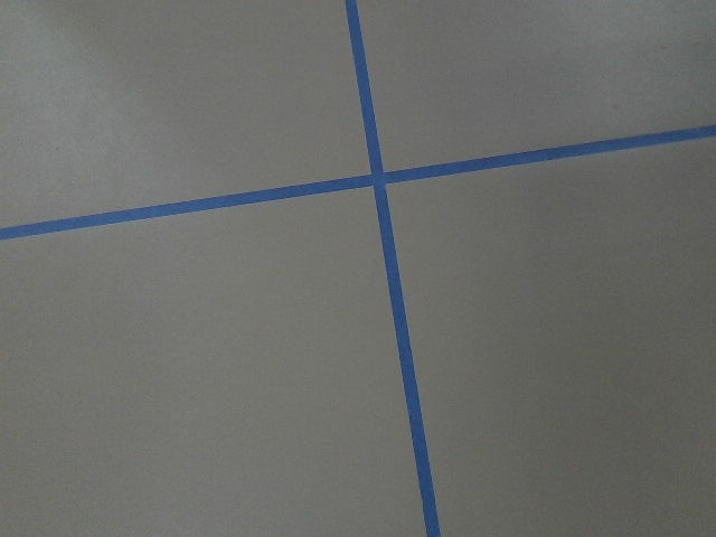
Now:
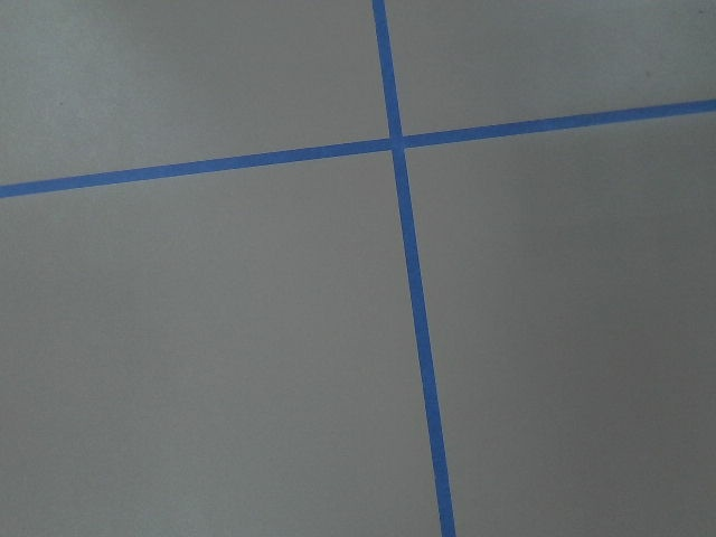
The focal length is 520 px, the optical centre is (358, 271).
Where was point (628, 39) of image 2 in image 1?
[595, 76]
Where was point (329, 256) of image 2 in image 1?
[315, 289]
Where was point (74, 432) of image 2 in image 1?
[71, 466]
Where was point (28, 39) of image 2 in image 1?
[25, 88]
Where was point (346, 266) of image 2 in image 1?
[331, 298]
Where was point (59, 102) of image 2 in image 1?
[55, 147]
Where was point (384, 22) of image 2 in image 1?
[363, 65]
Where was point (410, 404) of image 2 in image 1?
[396, 431]
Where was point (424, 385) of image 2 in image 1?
[409, 412]
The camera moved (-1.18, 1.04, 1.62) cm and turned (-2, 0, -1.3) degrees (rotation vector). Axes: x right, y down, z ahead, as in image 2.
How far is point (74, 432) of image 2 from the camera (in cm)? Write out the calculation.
In image 1: (71, 466)
Lens distortion: small
With the camera's turn undone = (71, 466) rotated by (2, 0, 1.3) degrees = (70, 439)
Shift in y = 439 − 432 = 7 px, too small to triangulate
Estimated depth ≈ 39.2 cm
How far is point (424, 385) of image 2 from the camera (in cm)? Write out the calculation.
In image 1: (409, 412)
Lens distortion: small
With the camera's turn undone = (409, 412) rotated by (2, 0, 1.3) degrees = (406, 394)
Shift in x = 406 − 424 = -18 px
Pixels from centre = 406 − 358 = 48 px
Depth = (focal length × move right − pixels from centre × move ahead) ÷ shift = (520 × (-1.18) − 48 × 1.62) ÷ (-18) = (-613.6 − 77.76) ÷ (-18) = -691.36 ÷ (-18) = 38.4 cm
